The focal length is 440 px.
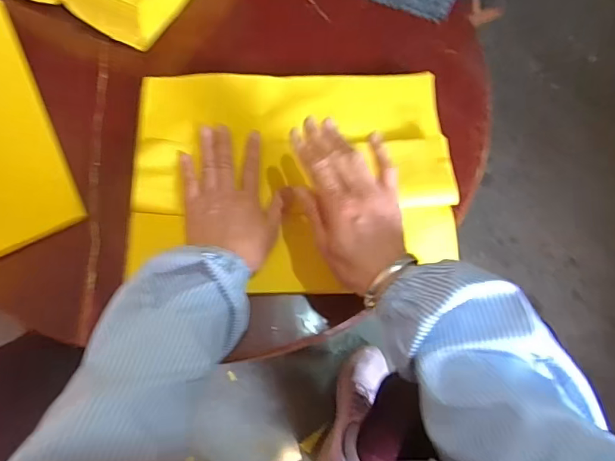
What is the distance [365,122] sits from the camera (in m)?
0.542

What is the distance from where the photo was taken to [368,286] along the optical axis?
38.8cm

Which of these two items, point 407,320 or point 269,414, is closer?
point 407,320

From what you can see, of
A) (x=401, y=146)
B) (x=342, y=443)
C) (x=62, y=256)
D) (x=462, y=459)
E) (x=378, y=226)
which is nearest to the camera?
(x=462, y=459)

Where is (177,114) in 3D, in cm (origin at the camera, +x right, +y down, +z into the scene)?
(-15.7, -14.0, 50.9)

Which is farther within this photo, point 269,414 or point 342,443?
point 269,414

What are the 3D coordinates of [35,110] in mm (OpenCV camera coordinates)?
(-335, -147, 506)

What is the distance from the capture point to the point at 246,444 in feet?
2.888

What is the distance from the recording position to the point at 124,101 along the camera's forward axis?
530mm

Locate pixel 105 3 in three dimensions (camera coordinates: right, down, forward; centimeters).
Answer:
(-24.7, -27.7, 50.2)

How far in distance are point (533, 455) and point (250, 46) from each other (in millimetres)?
543

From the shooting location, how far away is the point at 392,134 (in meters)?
0.543

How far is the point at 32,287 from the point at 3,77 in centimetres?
27.8

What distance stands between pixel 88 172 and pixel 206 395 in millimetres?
566

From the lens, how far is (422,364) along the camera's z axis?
351 mm

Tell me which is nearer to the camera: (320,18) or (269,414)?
(320,18)

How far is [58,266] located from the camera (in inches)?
17.83

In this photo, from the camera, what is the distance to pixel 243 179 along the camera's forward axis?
485 millimetres

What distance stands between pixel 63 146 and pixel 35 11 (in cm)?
21.9

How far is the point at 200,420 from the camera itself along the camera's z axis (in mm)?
882

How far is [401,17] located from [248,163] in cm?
31.8

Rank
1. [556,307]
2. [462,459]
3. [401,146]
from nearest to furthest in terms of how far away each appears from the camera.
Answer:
[462,459] < [401,146] < [556,307]

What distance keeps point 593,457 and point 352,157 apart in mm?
277
